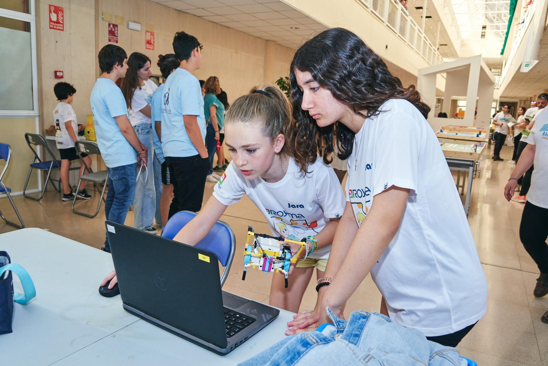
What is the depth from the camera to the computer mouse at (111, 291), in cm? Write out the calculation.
Edges: (98, 290), (119, 290)
Actual size across the line of sight ≈ 6.7 cm
Size in the image = 119 - 98 = 21 px
Focal length ≈ 390 px
Depth = focal length × actual size / size in the image = 390 × 6.7 / 21 = 124.4 cm
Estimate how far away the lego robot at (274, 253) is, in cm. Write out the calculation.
Edges: (247, 234), (307, 245)
Actual size across the line of sight ≈ 17.5 cm
Size in the image = √((307 - 247)² + (245 - 234)²) = 61 px
Depth = focal length × actual size / size in the image = 390 × 17.5 / 61 = 111.9 cm
